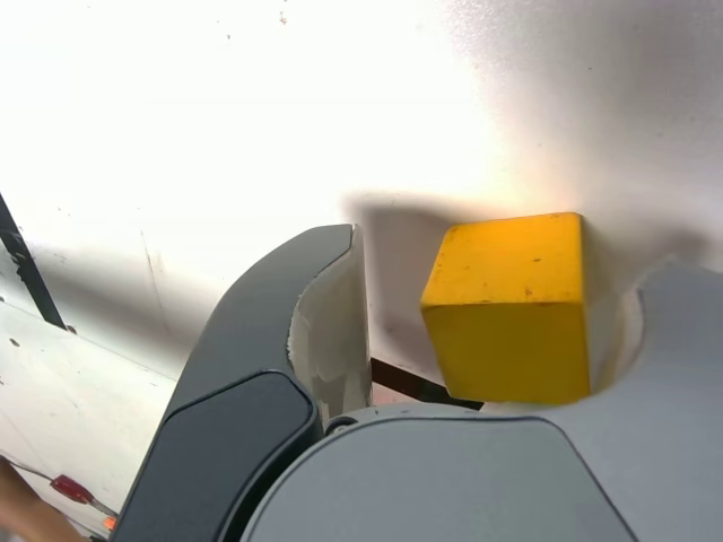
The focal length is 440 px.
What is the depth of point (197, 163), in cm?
17.0
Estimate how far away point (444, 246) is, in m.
0.133
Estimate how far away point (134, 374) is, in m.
0.317
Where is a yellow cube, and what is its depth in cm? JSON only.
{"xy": [514, 303], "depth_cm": 10.5}
